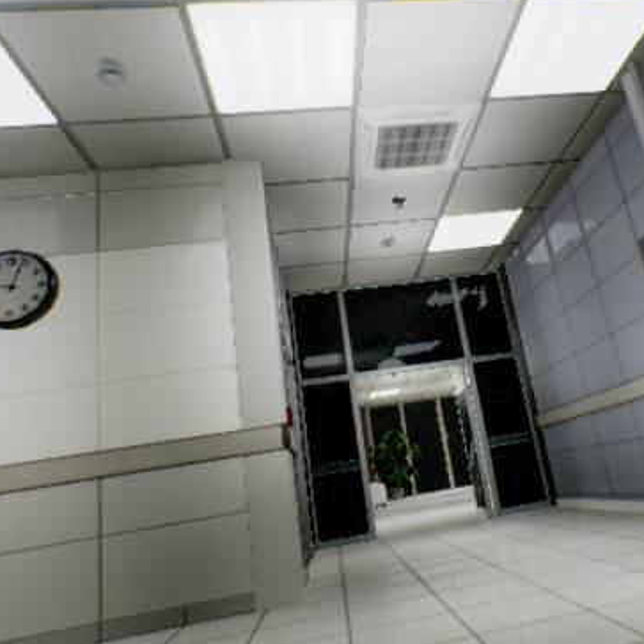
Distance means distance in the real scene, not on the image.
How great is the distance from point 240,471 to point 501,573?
1.84m

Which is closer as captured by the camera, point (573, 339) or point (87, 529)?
point (87, 529)

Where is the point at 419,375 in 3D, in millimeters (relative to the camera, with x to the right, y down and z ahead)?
(2813, 1483, 15751)

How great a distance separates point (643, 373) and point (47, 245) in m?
4.88

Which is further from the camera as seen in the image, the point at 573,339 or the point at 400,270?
the point at 400,270

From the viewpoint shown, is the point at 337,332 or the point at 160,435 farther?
the point at 337,332

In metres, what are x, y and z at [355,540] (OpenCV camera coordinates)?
(0.45, 2.63, 6.98)

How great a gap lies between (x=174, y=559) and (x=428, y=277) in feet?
16.9

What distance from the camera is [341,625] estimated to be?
9.63 ft

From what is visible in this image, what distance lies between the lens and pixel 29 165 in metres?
4.57

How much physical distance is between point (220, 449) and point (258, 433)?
0.26 metres

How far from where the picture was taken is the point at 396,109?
13.6 feet

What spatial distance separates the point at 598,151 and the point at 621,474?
3.07 metres

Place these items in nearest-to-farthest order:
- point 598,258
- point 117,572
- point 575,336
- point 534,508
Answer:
point 117,572
point 598,258
point 575,336
point 534,508

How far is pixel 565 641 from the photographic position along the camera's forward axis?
1.98 metres

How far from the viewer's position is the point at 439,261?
24.2ft

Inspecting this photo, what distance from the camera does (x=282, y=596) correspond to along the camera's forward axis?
3.80m

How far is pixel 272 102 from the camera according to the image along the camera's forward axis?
4.03 metres

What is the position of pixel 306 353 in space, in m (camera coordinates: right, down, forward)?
(-0.16, 0.41, 7.67)

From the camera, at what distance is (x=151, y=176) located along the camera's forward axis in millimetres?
4699

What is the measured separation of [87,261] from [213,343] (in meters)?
1.13

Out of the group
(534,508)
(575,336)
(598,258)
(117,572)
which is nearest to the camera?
(117,572)

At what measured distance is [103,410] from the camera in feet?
13.8
